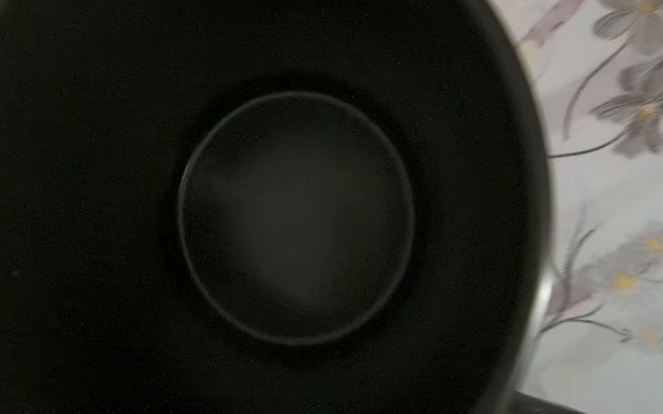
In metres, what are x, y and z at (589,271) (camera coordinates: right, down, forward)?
(0.290, 0.069, 0.689)

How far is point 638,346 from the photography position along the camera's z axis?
66.6cm

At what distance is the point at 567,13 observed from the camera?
2.322ft

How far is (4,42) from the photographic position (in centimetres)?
6.9

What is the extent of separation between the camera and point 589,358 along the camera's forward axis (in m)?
0.687

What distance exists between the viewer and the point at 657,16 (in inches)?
26.20

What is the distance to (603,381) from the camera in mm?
681

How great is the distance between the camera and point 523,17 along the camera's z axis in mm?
732

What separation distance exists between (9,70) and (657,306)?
717 millimetres

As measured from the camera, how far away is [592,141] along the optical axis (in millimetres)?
692

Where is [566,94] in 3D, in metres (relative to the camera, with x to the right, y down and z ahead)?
(0.277, -0.131, 0.707)

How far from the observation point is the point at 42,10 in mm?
72

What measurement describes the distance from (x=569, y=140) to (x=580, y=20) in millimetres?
137

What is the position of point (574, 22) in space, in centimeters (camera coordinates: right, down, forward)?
(28.6, -21.4, 70.4)
